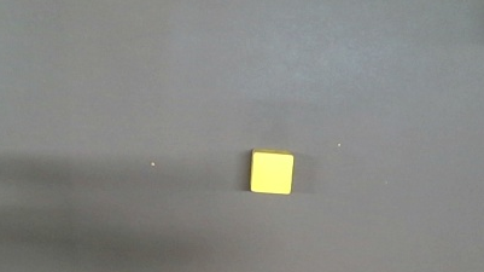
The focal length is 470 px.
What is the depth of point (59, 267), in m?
0.650
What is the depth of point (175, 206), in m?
0.633
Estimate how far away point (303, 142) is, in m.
0.616
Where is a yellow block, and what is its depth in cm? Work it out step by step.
Location: (272, 167)
Endpoints: (270, 192), (273, 150)
Apparent span = sqrt((273 - 270)^2 + (192 - 150)^2) = 42 px
Physical span: about 5.2 cm
Depth = focal length * physical span / apparent span = 470 * 5.2 / 42 = 58.2 cm
